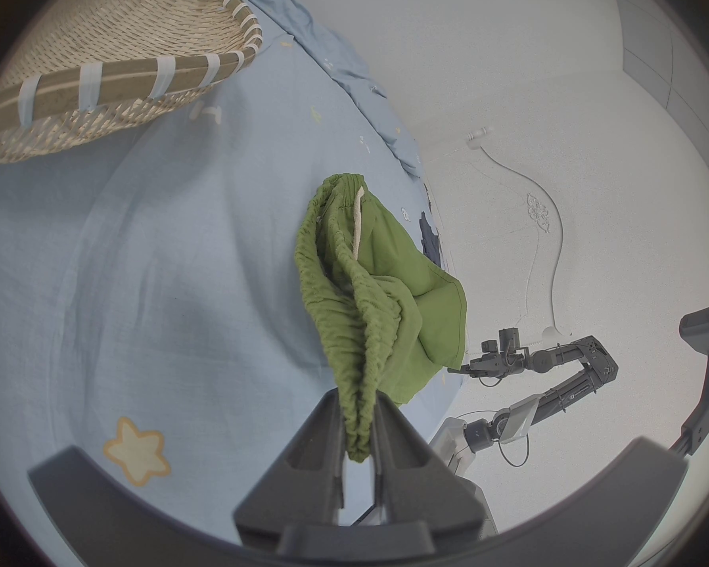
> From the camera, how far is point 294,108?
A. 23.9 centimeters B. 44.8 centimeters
A
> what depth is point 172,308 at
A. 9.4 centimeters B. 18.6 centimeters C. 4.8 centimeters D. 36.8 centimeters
A
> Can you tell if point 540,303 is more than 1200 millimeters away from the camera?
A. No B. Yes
A
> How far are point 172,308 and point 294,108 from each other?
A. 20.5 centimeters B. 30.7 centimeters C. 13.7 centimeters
B
